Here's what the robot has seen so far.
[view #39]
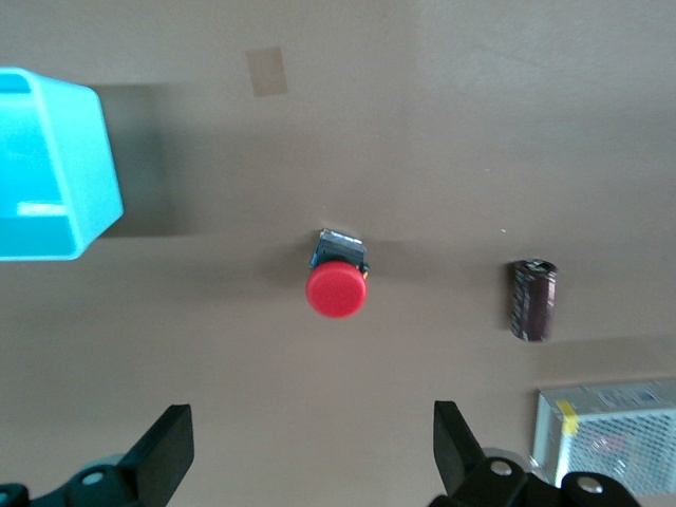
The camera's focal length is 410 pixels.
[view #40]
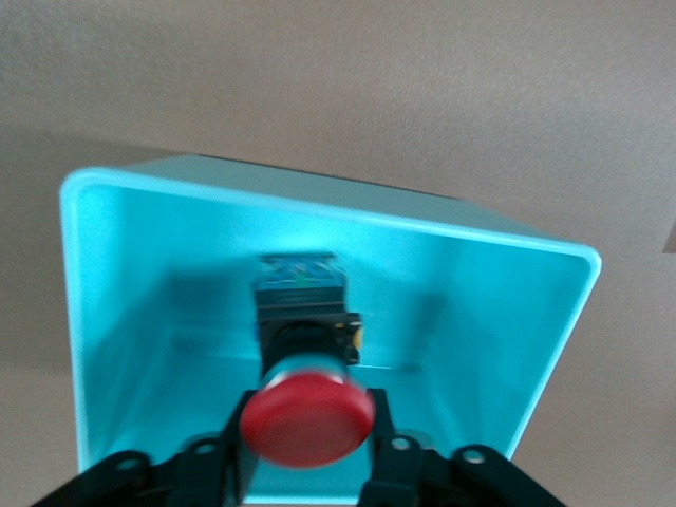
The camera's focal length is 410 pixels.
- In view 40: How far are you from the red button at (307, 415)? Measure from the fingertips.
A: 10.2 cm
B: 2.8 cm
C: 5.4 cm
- C
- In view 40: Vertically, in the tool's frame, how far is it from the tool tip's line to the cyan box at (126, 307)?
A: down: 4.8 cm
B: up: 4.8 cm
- B
